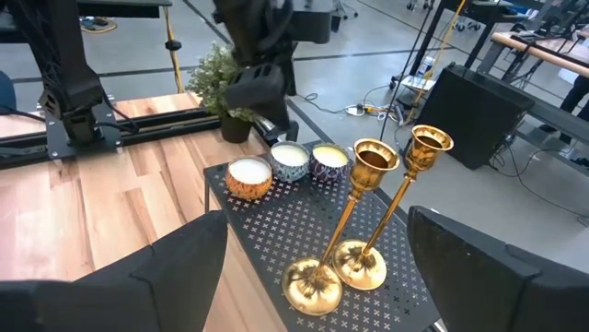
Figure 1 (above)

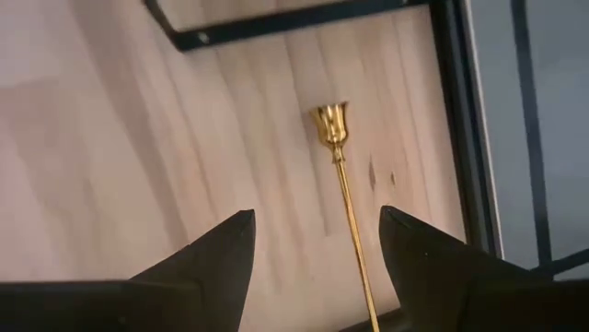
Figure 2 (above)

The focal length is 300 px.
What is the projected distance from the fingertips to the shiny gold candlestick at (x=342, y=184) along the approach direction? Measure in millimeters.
142
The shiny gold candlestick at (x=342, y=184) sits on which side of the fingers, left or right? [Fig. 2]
right
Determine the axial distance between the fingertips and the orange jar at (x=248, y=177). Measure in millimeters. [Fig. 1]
265
